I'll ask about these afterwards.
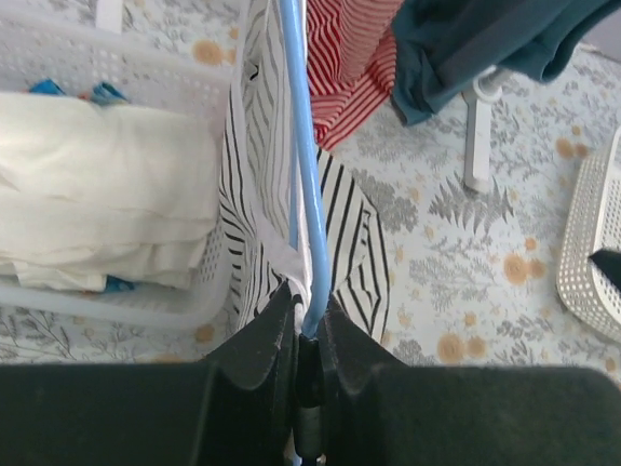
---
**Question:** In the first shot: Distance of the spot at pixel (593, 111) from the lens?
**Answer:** 790mm

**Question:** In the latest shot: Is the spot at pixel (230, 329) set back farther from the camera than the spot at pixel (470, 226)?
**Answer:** no

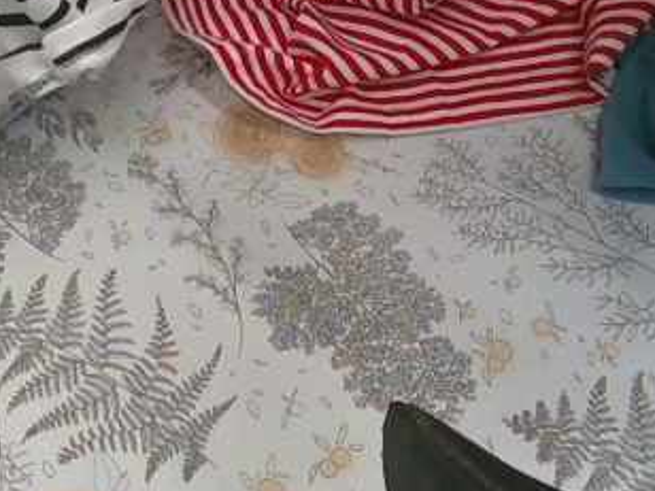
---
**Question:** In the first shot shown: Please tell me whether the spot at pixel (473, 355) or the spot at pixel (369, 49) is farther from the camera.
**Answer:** the spot at pixel (473, 355)

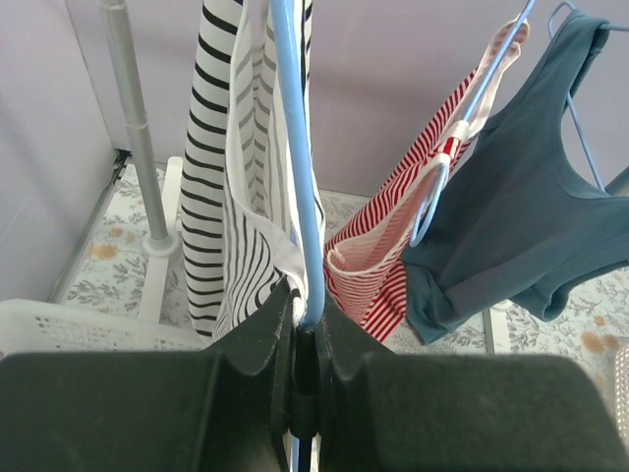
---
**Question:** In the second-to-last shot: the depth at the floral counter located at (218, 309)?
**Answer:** 429mm

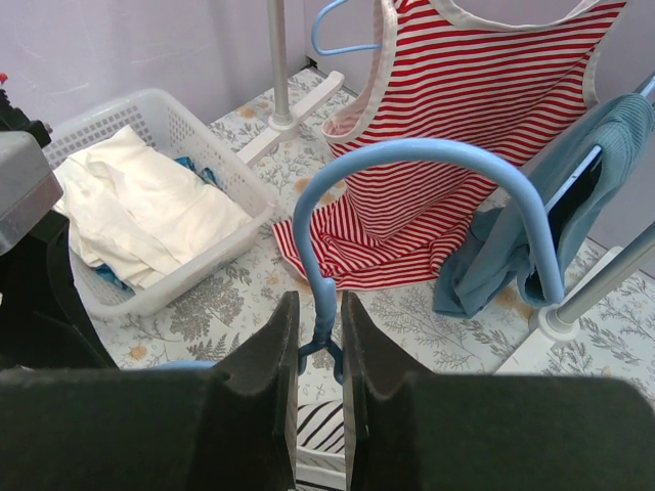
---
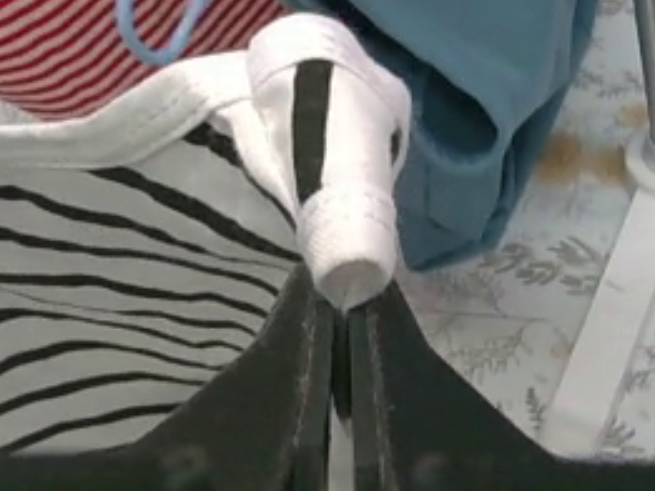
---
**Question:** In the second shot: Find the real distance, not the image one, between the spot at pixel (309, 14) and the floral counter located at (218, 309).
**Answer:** 167mm

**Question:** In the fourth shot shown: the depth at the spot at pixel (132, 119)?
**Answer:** 662mm

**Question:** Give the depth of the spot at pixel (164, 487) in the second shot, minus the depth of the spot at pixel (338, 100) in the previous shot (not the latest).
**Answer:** -432mm

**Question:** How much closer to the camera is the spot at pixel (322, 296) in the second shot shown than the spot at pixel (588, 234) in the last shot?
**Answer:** 147mm

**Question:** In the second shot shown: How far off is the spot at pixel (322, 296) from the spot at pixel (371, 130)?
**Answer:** 97mm

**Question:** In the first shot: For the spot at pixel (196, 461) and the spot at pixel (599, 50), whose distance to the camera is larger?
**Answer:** the spot at pixel (599, 50)

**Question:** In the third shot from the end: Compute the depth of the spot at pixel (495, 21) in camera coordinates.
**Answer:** 505mm

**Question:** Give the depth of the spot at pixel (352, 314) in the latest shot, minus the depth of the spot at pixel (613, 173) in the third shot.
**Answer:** -583mm

